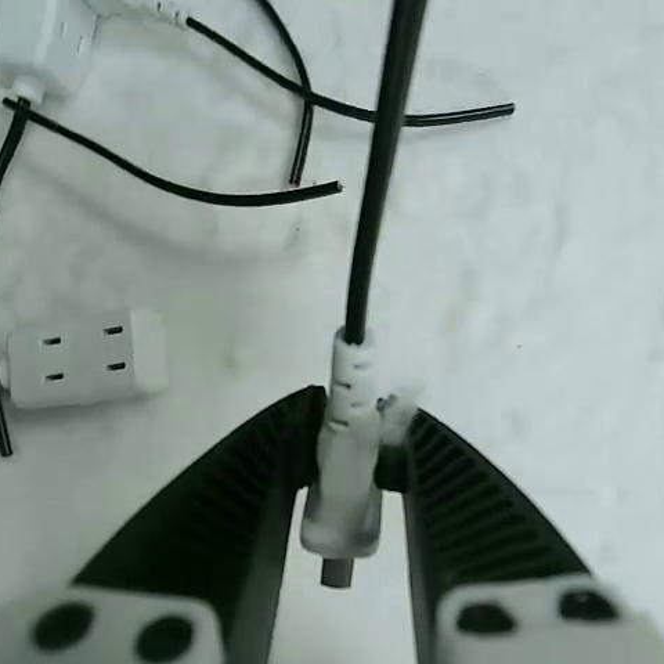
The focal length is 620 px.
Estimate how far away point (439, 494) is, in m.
0.105
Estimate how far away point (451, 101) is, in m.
0.224
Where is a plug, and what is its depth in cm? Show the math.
Pixel: (108, 356)
Endpoints: (1, 373), (165, 347)
Span in pixels = √((165 - 1)² + (373 - 347)²) = 166 px
True span ≈ 5.6 cm
Distance from the camera = focal length · true span / span in pixels = 620 · 5.6 / 166 = 20.9 cm
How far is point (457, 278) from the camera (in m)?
0.217
